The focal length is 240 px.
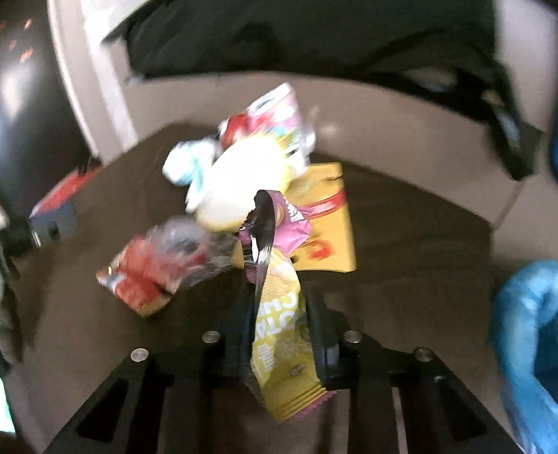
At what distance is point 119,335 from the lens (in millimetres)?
150

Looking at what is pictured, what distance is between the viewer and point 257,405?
11.9 centimetres

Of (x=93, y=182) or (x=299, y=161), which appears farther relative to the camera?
(x=93, y=182)

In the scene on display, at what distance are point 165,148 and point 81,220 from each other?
183 mm

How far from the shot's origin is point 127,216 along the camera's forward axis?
247 millimetres

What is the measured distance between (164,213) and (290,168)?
14.6 cm

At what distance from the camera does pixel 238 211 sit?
19.6 cm

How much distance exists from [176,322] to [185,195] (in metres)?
0.152

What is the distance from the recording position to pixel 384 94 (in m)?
0.204

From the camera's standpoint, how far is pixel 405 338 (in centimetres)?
13.8

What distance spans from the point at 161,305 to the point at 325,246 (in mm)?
143

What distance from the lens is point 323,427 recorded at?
0.105 m

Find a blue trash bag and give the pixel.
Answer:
(543, 347)

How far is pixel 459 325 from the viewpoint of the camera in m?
0.136

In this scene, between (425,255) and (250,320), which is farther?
(425,255)

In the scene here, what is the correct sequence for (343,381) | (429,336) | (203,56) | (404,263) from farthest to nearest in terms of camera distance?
(203,56), (404,263), (429,336), (343,381)

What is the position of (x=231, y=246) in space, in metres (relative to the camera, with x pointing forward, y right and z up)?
(0.195, -0.039, -0.016)

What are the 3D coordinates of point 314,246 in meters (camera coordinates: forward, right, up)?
(0.196, 0.030, -0.016)
